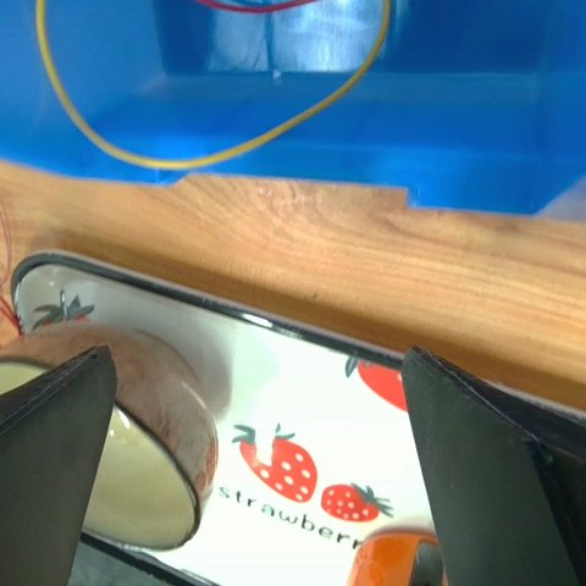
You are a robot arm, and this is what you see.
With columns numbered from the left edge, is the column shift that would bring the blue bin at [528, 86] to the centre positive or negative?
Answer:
Negative.
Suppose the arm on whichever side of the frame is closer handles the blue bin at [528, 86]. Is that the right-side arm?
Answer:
Yes.
